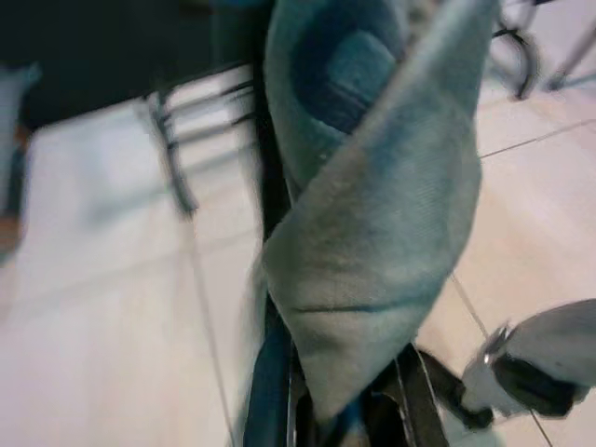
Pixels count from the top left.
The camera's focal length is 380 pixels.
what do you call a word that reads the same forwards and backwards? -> A palindrome
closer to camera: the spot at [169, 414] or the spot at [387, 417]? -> spot at [387, 417]
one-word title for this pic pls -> Fabric
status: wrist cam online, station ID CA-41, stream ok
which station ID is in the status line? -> The station ID is CA-41.
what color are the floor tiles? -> The floor tiles are a pale cream or off-white.
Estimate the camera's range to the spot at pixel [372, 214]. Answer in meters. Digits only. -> 0.060
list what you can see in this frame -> A hanging piece of grey-blue fabric, a tiled floor, dark metal legs, a grey rounded object at the lower right and some dark gripper parts at the bottom.
